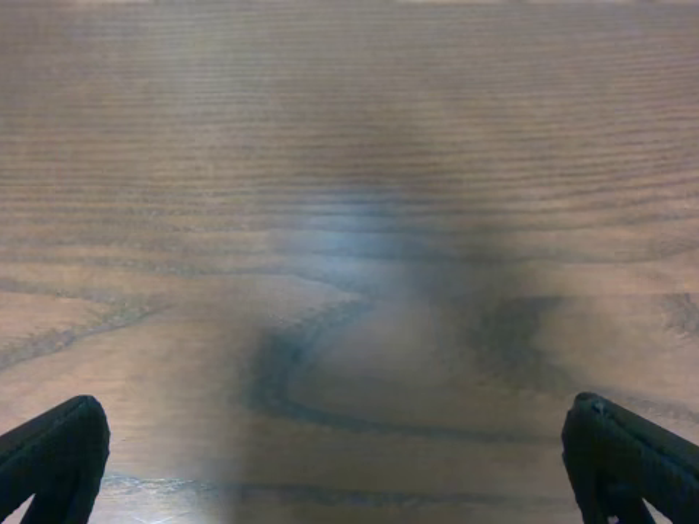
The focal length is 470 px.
Operator: Tell me the distance between the spot at pixel x=529, y=150 and the spot at pixel x=140, y=355. (Unit: centimeters)
Robot: 19.5
Operator: What's the depth of the spot at pixel x=140, y=355 in this frame, in centimeters?
Robot: 17.6
Operator: Which of the spot at pixel x=38, y=28 and the spot at pixel x=16, y=497 is at the front, depth-wise?
Robot: spot at pixel x=16, y=497
Operator: camera to the spot at pixel x=29, y=232 distance pls
(Unit: centimeters)
Robot: 19.4
Operator: camera to the spot at pixel x=82, y=93 distance pls
(Unit: centimeters)
Robot: 22.6
Operator: What depth does the camera see the spot at pixel x=529, y=150 at, in centimeters?
Robot: 22.9
